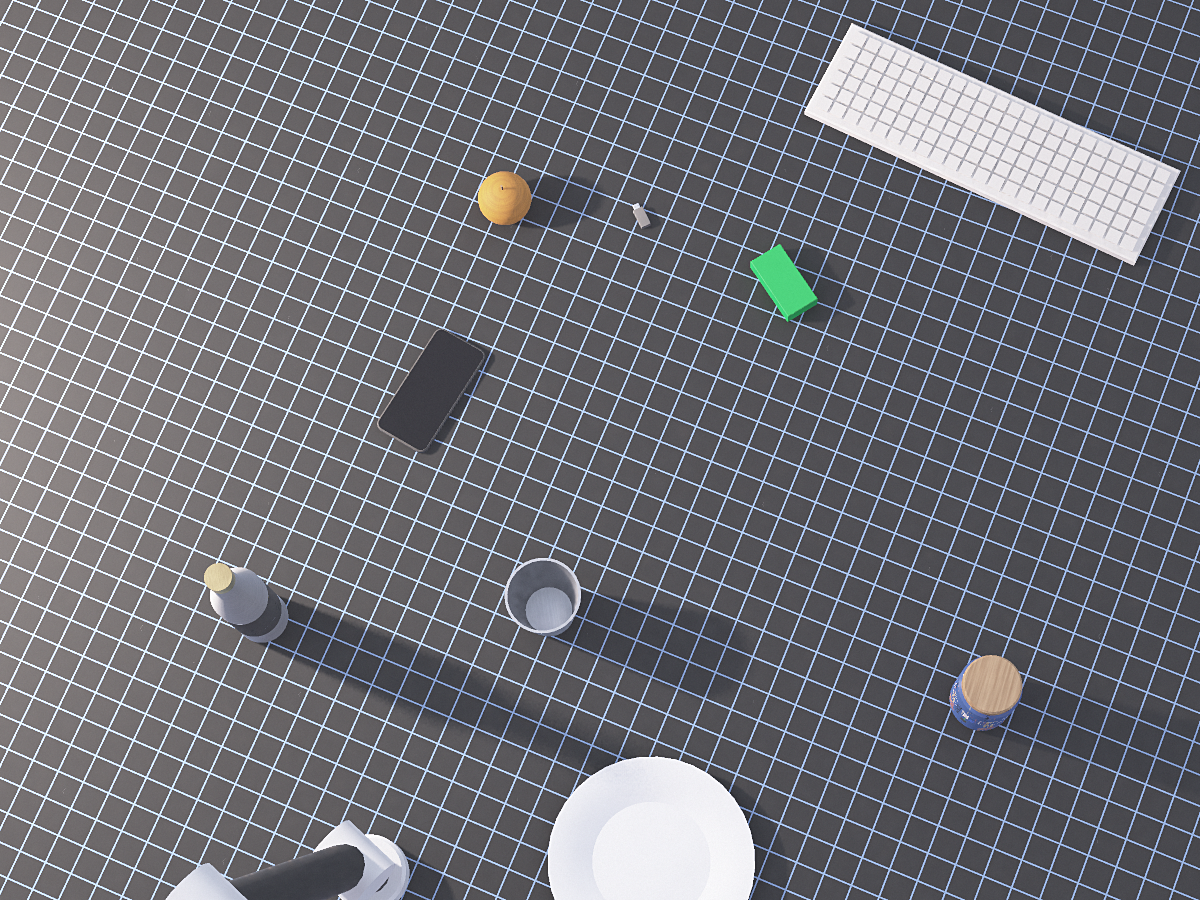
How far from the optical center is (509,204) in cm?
258.5

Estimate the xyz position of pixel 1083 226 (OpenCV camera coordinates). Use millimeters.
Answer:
(572, -265, 2577)

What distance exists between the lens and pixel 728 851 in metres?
2.42

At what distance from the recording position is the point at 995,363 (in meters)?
2.56

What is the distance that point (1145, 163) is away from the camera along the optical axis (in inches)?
102.09

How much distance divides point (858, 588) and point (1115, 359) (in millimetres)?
409

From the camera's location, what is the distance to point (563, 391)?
2.58 meters

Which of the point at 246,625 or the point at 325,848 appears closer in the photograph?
the point at 325,848

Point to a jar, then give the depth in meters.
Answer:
(986,692), 2.337 meters

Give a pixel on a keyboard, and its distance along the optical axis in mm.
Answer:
(993, 143), 2611 mm

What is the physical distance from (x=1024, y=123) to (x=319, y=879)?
48.28 inches

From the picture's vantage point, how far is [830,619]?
2490 millimetres

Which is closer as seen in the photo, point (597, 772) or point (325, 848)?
point (325, 848)

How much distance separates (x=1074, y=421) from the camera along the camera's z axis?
253.4cm

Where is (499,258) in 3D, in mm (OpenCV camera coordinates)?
(-121, -231, 2626)

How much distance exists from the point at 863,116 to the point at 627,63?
11.75 inches

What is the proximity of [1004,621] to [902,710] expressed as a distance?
15.6cm

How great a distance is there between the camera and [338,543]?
8.351 feet
